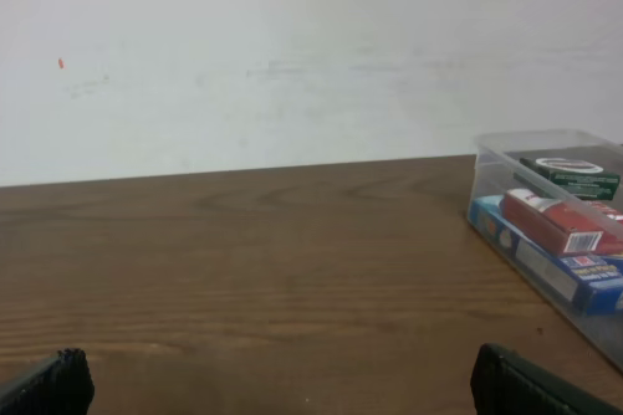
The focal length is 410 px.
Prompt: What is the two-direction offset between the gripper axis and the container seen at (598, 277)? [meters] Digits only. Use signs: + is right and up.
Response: 0.254, -0.102

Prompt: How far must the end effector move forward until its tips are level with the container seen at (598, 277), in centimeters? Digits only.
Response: 19.1

